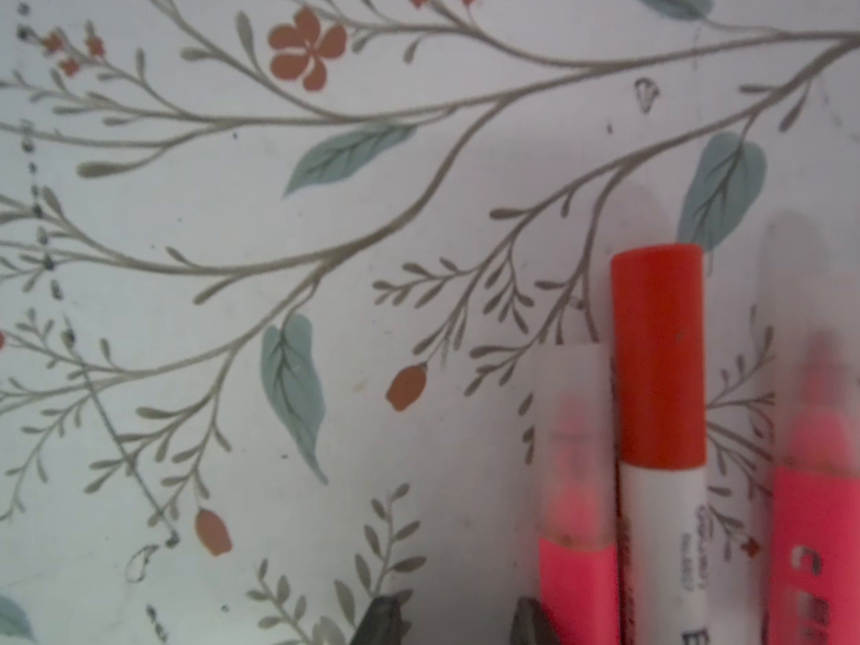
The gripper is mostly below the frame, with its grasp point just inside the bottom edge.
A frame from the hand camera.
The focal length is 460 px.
Operator: Does the pink pen at x=824, y=355 sit on the left-hand side of the gripper in this picture?
Robot: nope
Operator: In the gripper's camera frame: up or down to point at the pink pen at x=824, y=355? Tell me briefly.
Robot: Looks like up.
